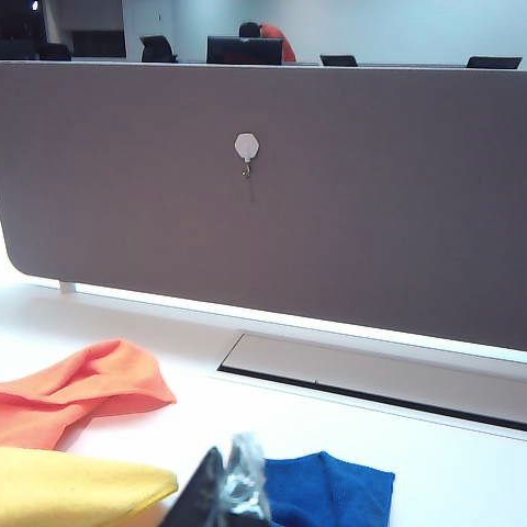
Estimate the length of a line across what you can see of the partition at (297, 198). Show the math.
True size ≈ 31.9 cm
Opposite edges: (295, 314), (300, 68)
Apparent size = √((300 − 295)² + (314 − 68)²) = 246 px
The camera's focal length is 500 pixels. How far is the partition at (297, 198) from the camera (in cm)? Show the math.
Depth = focal length × true size ÷ apparent size = 500 × 31.9 ÷ 246 = 64.8 cm
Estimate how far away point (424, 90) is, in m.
0.543
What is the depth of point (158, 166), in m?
0.669
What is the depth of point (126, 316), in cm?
73.4
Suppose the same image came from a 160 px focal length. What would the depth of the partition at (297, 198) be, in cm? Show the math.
Depth = focal length × true size ÷ apparent size = 160 × 31.9 ÷ 246 = 20.7 cm
